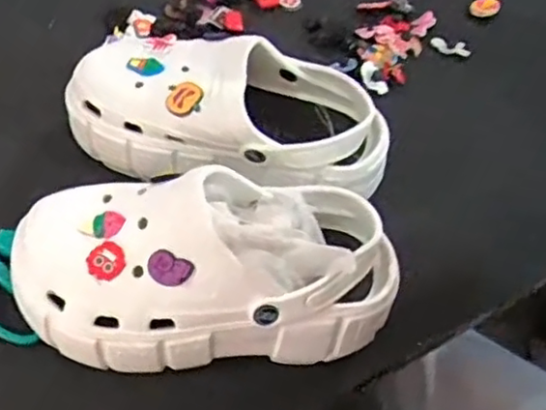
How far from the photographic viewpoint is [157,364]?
43.0 cm

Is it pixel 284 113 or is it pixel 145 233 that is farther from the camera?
pixel 284 113

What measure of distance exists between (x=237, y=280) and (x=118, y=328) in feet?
0.265

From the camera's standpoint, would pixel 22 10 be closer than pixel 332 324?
No

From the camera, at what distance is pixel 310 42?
65.5cm

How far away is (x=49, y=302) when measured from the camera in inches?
16.19

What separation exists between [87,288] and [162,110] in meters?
0.146

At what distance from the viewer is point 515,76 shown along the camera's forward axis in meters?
0.674

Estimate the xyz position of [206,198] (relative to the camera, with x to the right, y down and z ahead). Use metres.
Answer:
(-0.040, -0.004, 0.398)

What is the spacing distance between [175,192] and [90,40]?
0.971 feet

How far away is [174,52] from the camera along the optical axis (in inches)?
19.96

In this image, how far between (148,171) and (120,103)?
60mm

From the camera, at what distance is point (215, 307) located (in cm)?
40.2

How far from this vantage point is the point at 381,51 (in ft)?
2.083

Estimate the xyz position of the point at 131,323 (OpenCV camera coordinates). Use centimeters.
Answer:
(-8.7, 7.3, 40.6)

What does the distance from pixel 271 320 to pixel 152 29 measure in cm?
35.2

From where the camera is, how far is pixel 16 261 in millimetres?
424

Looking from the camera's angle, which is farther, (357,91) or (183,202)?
(357,91)

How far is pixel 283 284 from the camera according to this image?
40.0cm

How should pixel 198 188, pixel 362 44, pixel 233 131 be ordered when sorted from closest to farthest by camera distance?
pixel 198 188
pixel 233 131
pixel 362 44

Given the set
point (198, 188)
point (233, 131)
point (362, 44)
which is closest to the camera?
point (198, 188)

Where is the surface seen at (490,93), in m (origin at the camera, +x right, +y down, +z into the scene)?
(0.216, -0.111, 0.661)

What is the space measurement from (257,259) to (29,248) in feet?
0.483
